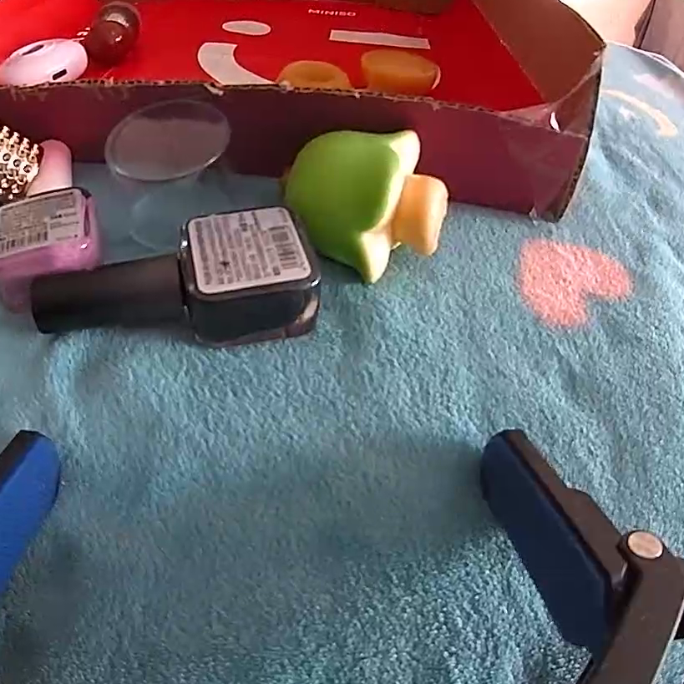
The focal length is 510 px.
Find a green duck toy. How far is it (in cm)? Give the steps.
Position in the image: (357, 191)
Edge pixels: (331, 133), (393, 246)
Apparent size = sqrt((393 - 331)^2 + (246 - 133)^2) = 129 px
Real size ≈ 3.8 cm
Depth = focal length * real size / apparent size = 510 * 3.8 / 129 = 15.0 cm
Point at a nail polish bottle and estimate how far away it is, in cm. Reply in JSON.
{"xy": [241, 278], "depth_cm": 12.5}
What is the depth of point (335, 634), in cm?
8.3
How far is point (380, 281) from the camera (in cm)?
15.0
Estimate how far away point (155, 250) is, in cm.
15.9
